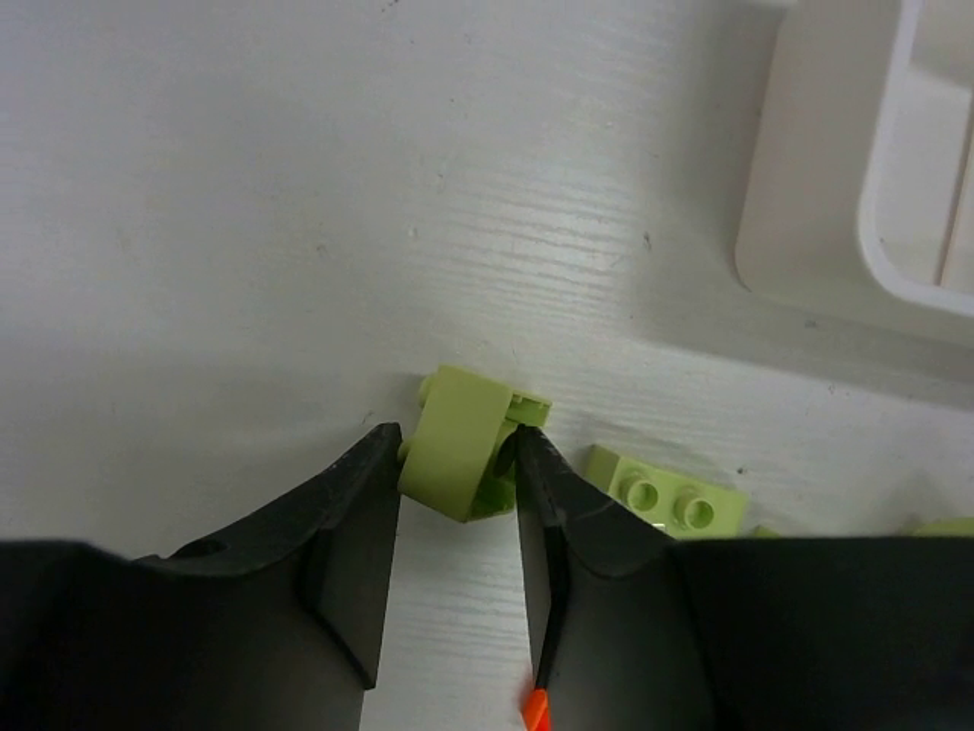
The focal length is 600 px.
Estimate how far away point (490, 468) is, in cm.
14.4
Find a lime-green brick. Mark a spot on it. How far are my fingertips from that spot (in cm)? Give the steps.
Where the fingertips would meet: pixel (467, 439), depth: about 14.9 cm
Lime-green brick: pixel (685, 506), depth: about 15.0 cm
Ahead = object depth - fingertip depth = 15.0 - 14.9 = 0.1 cm
Right of the fingertips: about 5.5 cm
Down from the fingertips: about 1.7 cm
Total distance = sqrt(ahead^2 + right^2 + down^2) = sqrt(0.1^2 + 5.5^2 + 1.7^2) = 5.8 cm
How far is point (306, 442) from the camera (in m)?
0.156
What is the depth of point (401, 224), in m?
0.157
